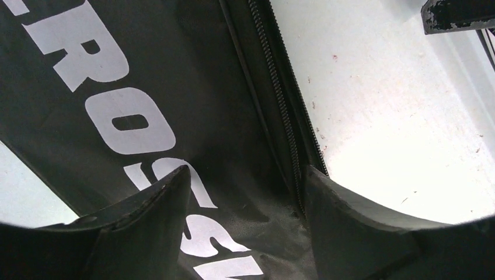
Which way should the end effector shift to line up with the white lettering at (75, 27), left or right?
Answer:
Left
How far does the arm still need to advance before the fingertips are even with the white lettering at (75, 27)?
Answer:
~5.3 centimetres
